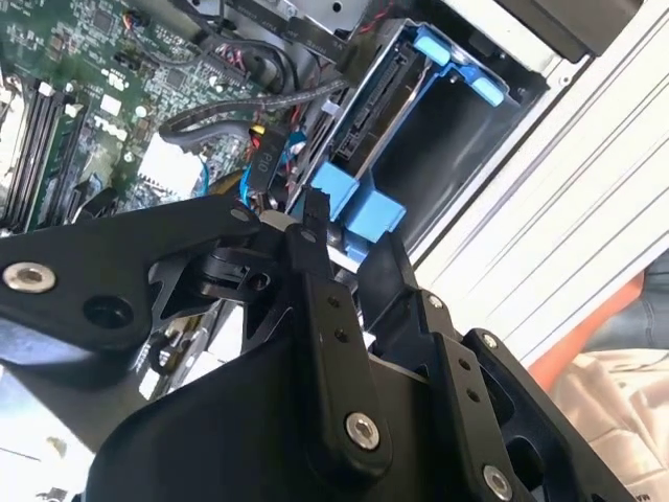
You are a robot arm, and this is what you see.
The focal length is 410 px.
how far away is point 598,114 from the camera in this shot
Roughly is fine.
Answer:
35 cm.
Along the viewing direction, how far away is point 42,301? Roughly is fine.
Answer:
6 cm.
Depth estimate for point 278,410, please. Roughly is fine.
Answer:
7 cm.
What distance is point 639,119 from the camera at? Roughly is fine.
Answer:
35 cm.
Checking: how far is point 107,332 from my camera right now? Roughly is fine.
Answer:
6 cm.
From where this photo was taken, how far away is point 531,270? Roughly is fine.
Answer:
42 cm.
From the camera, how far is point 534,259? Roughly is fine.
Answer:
42 cm.
